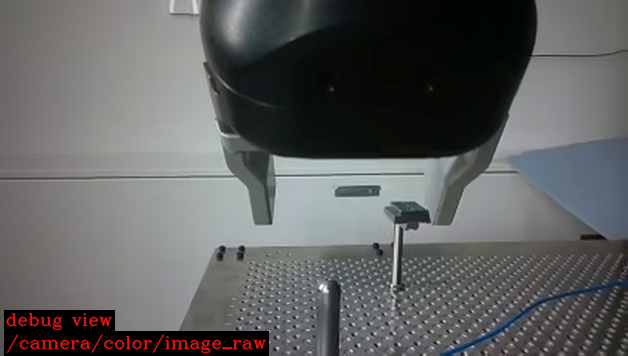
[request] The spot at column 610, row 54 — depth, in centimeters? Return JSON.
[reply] {"estimate_cm": 125.0}
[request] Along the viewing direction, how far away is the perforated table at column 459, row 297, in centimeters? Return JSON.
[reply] {"estimate_cm": 54.8}
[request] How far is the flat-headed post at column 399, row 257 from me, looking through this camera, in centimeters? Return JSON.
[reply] {"estimate_cm": 56.7}
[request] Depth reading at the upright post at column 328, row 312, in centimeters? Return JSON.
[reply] {"estimate_cm": 21.9}
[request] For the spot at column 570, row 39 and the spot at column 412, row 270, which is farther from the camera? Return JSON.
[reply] {"estimate": "spot at column 570, row 39"}
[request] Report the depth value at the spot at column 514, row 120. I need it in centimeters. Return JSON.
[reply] {"estimate_cm": 126.7}
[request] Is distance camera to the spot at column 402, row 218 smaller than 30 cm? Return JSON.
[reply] {"estimate": false}
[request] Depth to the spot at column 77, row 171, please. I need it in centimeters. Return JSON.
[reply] {"estimate_cm": 111.0}
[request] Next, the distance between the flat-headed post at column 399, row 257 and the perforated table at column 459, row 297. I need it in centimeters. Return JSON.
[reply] {"estimate_cm": 8.6}
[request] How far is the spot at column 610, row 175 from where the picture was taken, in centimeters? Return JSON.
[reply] {"estimate_cm": 108.1}
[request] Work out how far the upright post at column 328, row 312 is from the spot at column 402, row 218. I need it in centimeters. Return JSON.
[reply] {"estimate_cm": 30.3}
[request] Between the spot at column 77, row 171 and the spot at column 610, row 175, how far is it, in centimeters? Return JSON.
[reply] {"estimate_cm": 129.2}
